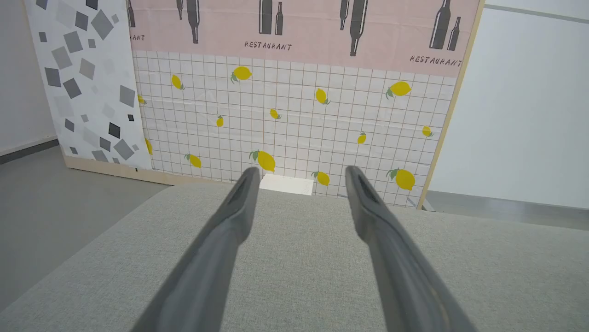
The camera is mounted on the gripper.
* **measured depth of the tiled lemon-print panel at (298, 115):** 87.9 centimetres.
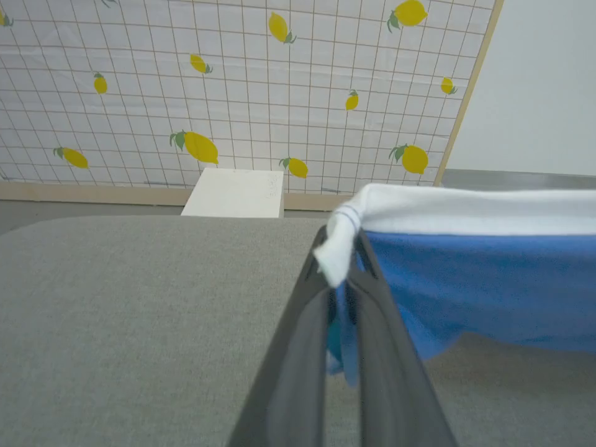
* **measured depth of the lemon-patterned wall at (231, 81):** 70.0 centimetres.
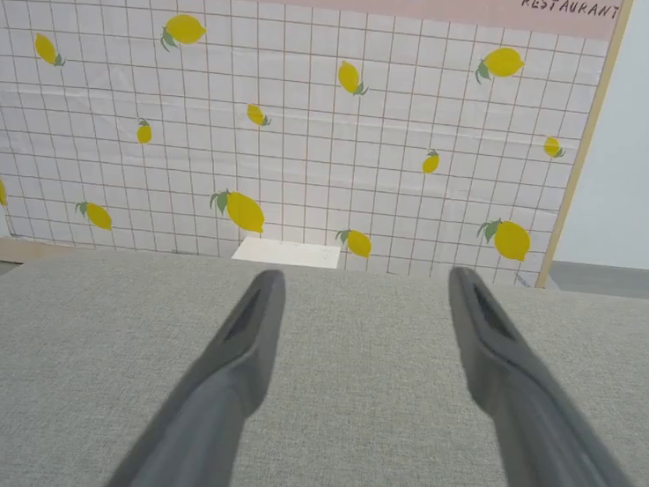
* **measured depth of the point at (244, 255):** 90.4 centimetres.
